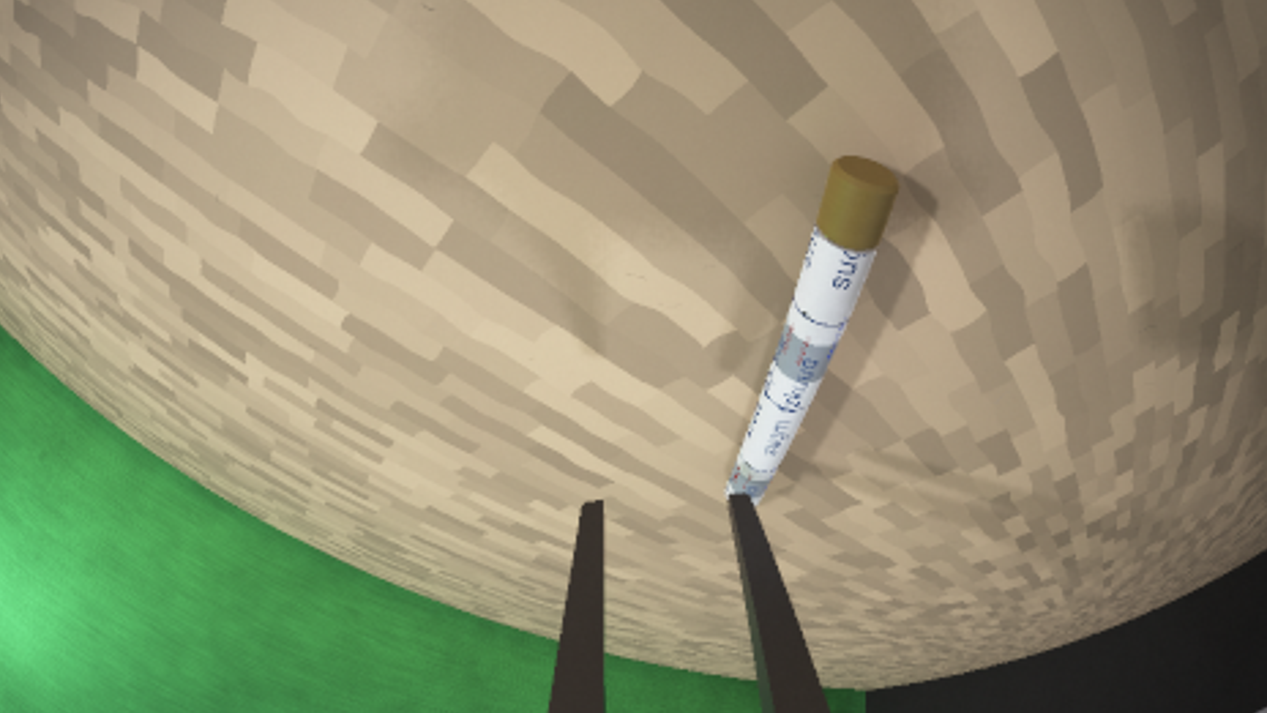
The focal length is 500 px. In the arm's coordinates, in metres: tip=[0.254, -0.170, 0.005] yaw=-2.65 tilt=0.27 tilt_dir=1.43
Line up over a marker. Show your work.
Marker: at (817, 312)
Spot straight below the gripper: (676, 383)
Gap right in the image ≈ 0.029 m
Gap up in the image ≈ 0.043 m
Image right, in the arm's axes = (cos(yaw), sin(yaw)) = (cos(-2.65), sin(-2.65)) = (-0.882, -0.472)
Image up, in the arm's axes = (-sin(yaw), cos(yaw)) = (0.472, -0.882)
Move = gap right · image right + gap up · image up = 0.029 · (-0.882, -0.472) + 0.043 · (0.472, -0.882) = (-0.005, -0.052) m
Goal = tip + move = (0.254, -0.170) + (-0.005, -0.052) = (0.249, -0.222) m
Distance to move = √((-0.005)² + (-0.052)²) = 0.052 m
Lined up to begin with (within 0.02 m)? 0.052 ≥ 0.02, so no
